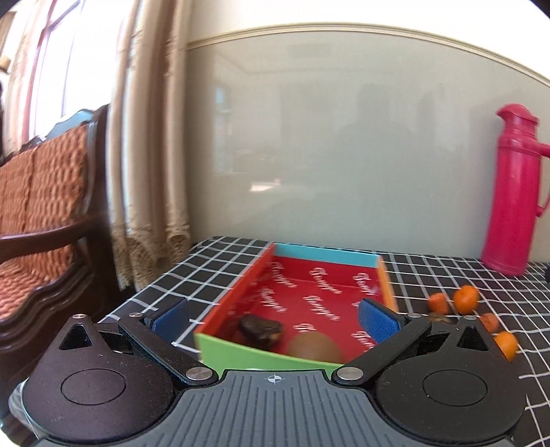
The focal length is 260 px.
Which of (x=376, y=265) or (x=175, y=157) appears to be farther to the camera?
(x=175, y=157)

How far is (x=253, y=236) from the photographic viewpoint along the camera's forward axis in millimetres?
634

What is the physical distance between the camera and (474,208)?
469 millimetres

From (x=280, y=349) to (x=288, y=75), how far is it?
55.1 centimetres

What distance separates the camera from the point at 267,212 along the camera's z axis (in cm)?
60.7

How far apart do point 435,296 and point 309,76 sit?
0.505m

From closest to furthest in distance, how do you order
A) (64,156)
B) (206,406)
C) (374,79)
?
(206,406) → (374,79) → (64,156)

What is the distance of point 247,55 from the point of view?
509 millimetres

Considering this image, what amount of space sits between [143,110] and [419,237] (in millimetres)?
692

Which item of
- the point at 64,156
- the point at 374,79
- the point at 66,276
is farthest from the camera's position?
the point at 64,156

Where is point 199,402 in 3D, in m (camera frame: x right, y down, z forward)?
(-0.017, 0.038, 0.048)

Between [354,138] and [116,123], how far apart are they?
537 mm

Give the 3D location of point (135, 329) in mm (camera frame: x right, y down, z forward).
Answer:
(-51, 33, 79)

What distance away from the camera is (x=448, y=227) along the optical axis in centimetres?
50.0

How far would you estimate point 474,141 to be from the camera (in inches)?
16.82

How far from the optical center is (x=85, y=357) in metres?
0.055

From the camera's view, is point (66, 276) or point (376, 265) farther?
point (66, 276)

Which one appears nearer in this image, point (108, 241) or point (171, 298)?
point (171, 298)

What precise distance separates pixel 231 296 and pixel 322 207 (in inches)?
14.85

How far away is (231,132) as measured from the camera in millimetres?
576

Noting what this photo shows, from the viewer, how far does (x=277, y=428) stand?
4.2 centimetres

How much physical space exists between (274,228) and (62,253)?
2.011 ft

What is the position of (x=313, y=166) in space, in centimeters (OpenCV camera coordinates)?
(8.5, -15.6, 55.1)
